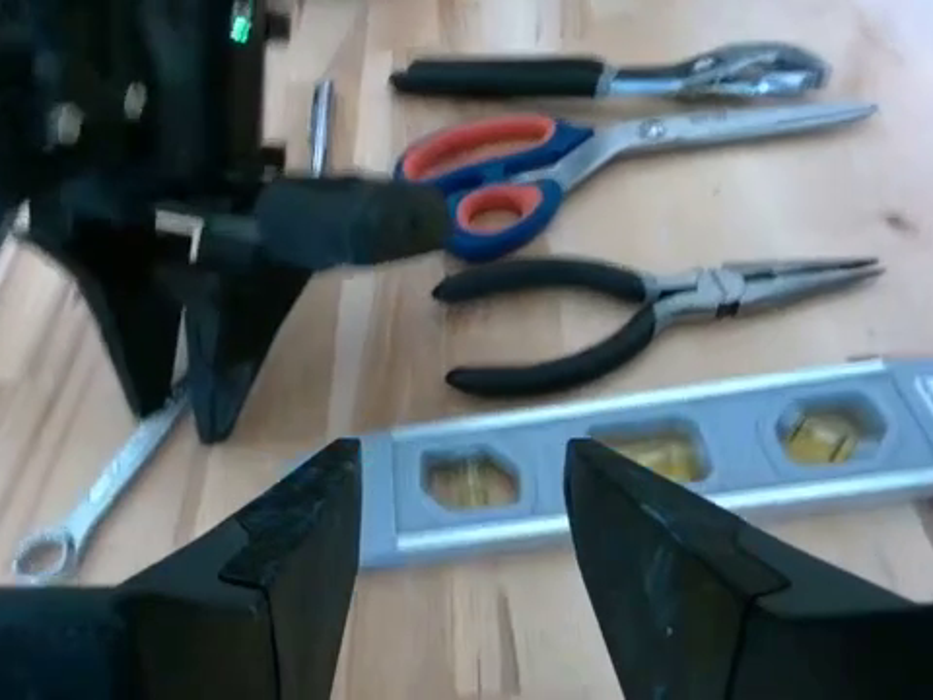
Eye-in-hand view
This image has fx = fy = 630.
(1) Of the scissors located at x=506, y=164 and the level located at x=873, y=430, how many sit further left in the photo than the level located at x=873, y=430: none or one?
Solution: one
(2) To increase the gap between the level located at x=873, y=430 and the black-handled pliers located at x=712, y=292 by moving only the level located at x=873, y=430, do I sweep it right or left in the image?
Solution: right
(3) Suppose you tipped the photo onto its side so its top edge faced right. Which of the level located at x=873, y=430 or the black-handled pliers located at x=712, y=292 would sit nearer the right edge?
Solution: the black-handled pliers
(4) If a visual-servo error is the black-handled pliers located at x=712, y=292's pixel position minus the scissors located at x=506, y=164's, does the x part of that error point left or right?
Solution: right
